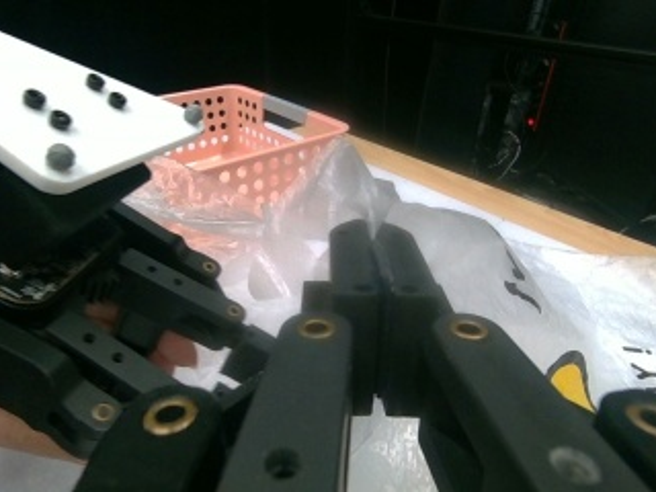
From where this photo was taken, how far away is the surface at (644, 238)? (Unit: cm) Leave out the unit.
154.2
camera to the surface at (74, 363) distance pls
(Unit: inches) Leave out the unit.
4.9
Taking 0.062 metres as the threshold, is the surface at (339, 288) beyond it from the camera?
Yes.
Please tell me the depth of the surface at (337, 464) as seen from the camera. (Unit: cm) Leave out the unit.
4.8
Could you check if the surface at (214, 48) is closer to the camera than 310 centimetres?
Yes.
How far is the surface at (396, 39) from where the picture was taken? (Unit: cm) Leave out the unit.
137.9
